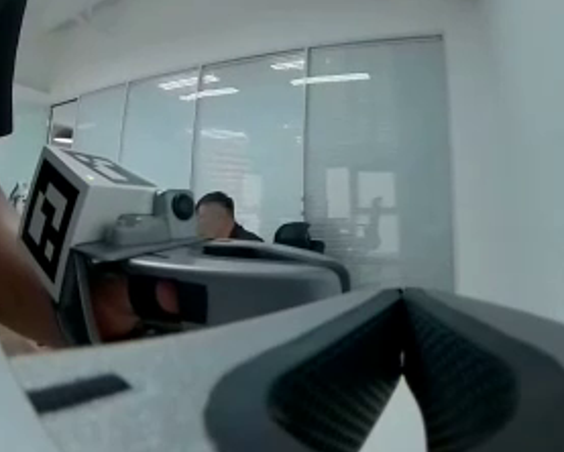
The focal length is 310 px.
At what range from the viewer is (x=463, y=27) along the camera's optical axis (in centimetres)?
153.8

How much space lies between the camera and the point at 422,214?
188.3 cm

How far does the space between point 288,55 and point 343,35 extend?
1.569 feet

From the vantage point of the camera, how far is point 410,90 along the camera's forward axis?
71.41 inches

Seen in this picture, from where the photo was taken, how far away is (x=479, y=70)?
4.997ft

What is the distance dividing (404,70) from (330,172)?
0.897 meters

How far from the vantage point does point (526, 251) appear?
3.524 feet

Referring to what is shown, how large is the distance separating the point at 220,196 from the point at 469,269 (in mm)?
1584

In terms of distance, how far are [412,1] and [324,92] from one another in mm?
965

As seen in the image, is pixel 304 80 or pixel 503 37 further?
pixel 304 80

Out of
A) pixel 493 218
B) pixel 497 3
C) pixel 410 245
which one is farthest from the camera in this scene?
pixel 410 245

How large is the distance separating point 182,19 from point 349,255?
2.726 meters

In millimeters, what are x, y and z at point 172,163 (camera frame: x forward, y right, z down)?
(2940, -1009, -518)

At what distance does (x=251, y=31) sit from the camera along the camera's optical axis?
2.399 meters

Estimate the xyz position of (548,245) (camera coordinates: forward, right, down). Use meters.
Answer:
(0.787, 0.857, 0.120)

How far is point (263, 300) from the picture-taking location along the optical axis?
13.1 cm

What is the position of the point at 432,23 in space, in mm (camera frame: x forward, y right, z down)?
(1648, 951, -1401)

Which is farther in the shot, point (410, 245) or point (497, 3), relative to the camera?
point (410, 245)

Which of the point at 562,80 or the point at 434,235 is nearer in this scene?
the point at 562,80

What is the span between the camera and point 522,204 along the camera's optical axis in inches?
41.94

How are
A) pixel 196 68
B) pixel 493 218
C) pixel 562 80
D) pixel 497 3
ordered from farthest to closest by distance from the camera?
pixel 196 68 > pixel 493 218 > pixel 497 3 > pixel 562 80

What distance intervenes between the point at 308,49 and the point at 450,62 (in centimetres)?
110.8

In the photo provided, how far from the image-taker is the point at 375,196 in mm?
2032
